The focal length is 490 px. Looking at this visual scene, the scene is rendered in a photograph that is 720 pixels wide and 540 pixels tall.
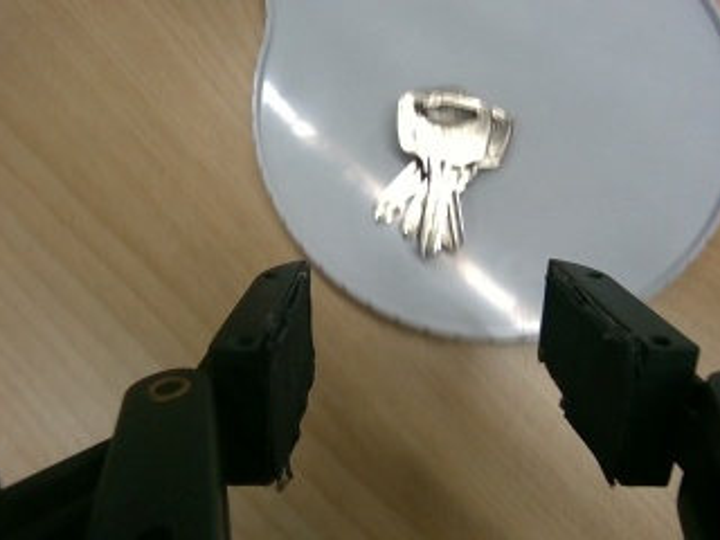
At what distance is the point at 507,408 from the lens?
6.29 inches

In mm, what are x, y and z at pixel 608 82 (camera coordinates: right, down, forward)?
(90, -68, 171)

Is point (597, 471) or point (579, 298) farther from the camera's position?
point (597, 471)

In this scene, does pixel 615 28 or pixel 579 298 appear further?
pixel 615 28

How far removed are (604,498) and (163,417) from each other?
0.147 metres

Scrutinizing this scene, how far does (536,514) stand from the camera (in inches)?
6.04

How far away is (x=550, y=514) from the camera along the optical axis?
0.153 metres

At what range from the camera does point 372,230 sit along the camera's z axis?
168 millimetres

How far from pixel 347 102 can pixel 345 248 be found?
5.6 centimetres

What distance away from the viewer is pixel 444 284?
16.1cm

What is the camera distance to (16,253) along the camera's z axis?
0.613 feet

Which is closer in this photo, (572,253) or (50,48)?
(572,253)

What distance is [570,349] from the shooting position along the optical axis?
8.4cm

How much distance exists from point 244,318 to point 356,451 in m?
0.101

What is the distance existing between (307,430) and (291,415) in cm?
8.9

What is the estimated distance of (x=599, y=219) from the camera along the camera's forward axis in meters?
0.162

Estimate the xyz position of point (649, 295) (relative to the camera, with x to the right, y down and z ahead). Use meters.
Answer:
(0.097, 0.009, 0.158)
